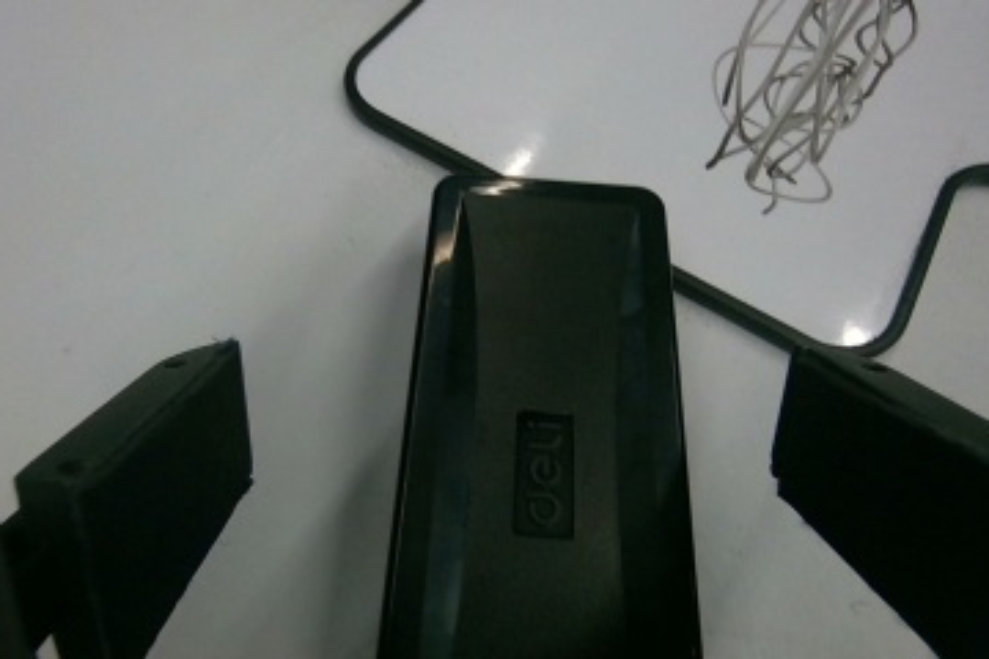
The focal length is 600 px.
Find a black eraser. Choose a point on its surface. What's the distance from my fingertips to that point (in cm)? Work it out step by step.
Where the fingertips would meet: pixel (509, 369), depth ~ 11.4 cm
Black eraser: pixel (550, 424), depth ~ 10.5 cm
Forward = object depth - fingertip depth = 10.5 - 11.4 = -0.9 cm
Right of the fingertips ~ 0.7 cm
Down from the fingertips ~ 0.9 cm
Straight-line distance = sqrt(forward**2 + right**2 + down**2) = sqrt((-0.9)**2 + 0.7**2 + 0.9**2) = 1.5 cm
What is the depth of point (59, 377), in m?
0.139
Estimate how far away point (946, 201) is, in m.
0.157
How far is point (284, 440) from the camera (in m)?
0.133
